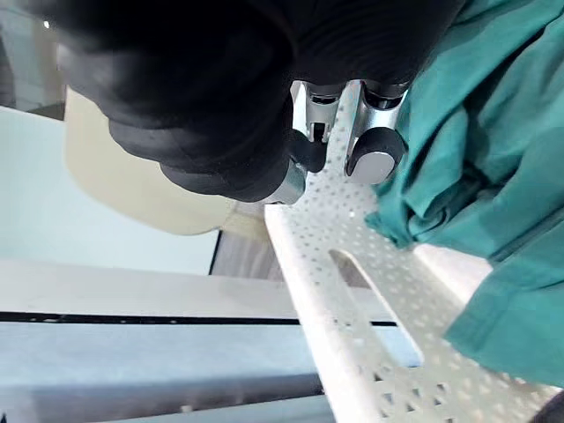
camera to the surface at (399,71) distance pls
Looks like 83 millimetres.
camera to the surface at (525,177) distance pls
Looks like 152 millimetres.
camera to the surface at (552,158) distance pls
Looks like 141 millimetres.
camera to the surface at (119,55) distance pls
Looks like 43 millimetres.
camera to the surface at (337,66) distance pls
Looks like 77 millimetres.
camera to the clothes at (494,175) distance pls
Looks like 178 millimetres.
